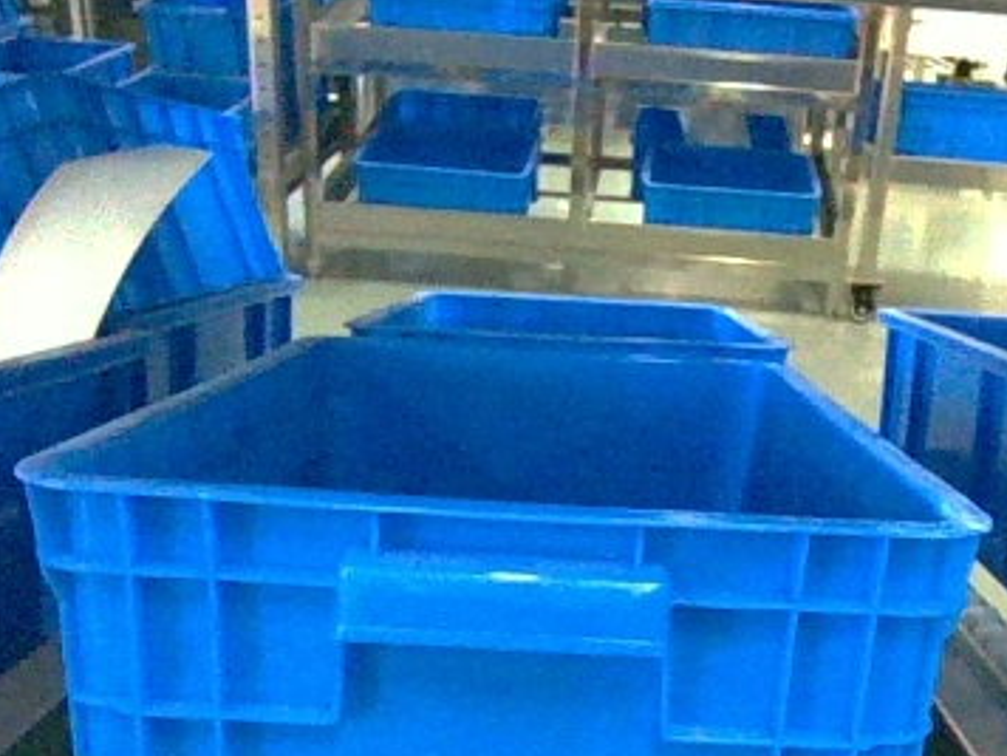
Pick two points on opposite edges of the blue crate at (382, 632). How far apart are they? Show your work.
Actual span ≈ 27.9 cm
Edges: (64, 622), (940, 651)
Span in pixels = √((940 - 64)² + (651 - 622)²) = 876 px
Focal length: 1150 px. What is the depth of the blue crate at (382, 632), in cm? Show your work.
Distance from the camera = focal length · actual span / span in pixels = 1150 · 27.9 / 876 = 36.6 cm
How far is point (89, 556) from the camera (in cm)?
35.1
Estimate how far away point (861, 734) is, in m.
0.375
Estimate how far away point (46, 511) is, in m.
0.345
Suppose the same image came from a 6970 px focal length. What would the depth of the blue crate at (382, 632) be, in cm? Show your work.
Distance from the camera = focal length · actual span / span in pixels = 6970 · 27.9 / 876 = 222.0 cm
